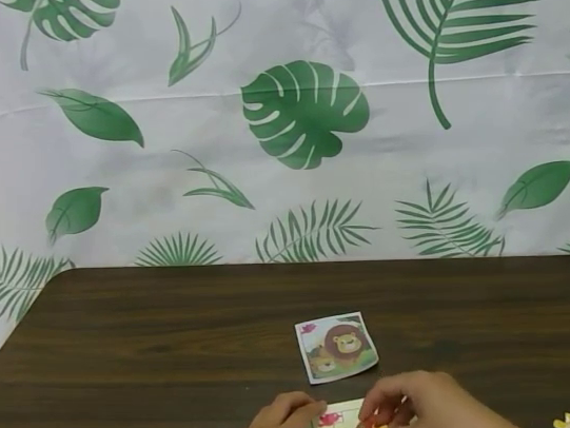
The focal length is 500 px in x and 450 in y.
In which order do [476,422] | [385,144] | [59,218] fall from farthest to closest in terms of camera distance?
[59,218]
[385,144]
[476,422]

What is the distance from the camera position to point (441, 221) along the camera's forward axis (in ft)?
2.148

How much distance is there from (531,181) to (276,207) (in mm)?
329

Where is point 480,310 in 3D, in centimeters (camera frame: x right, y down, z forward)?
(23.8, 13.0, 60.1)

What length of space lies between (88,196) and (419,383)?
475 mm

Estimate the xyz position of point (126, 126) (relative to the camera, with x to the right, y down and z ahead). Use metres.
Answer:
(-0.187, -0.115, 0.613)

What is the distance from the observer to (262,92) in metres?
0.575

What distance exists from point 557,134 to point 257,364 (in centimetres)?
45.4

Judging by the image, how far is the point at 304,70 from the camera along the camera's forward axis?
1.823ft

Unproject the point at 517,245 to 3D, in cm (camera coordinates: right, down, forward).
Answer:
(31.6, 4.7, 66.2)

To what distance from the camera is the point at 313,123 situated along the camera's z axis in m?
0.591

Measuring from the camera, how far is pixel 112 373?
572 millimetres

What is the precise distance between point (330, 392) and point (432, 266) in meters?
0.257

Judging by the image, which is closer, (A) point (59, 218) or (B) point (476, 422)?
(B) point (476, 422)

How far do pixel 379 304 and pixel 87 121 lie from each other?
42.8 cm

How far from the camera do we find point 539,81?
541 millimetres

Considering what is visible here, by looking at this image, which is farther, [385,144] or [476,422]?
[385,144]

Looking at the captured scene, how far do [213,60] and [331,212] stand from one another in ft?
0.833

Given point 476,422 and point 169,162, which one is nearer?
point 476,422

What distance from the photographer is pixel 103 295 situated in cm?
68.6

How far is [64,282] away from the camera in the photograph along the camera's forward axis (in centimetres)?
72.5

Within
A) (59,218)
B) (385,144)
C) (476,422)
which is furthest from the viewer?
(59,218)

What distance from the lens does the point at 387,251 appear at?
679mm
